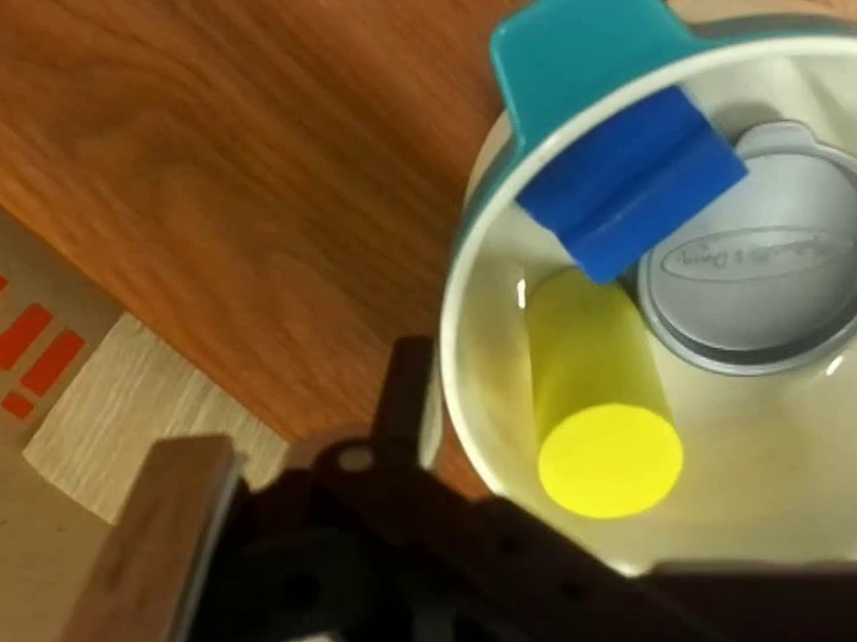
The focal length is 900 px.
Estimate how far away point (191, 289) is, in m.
0.236
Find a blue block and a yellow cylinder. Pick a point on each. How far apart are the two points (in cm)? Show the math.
Blue block: pixel (652, 163), depth ≈ 17.7 cm
Yellow cylinder: pixel (608, 462), depth ≈ 18.2 cm
Gap across the image ≈ 6.1 cm
Depth gap = 18.2 - 17.7 = 0.5 cm
Total distance = sqrt(gap across the image^2 + depth gap^2) = sqrt(6.1^2 + 0.5^2) = 6.1 cm
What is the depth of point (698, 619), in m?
0.078
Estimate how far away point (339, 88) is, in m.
0.213
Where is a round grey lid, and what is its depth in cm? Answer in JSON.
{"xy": [765, 279], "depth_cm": 22.1}
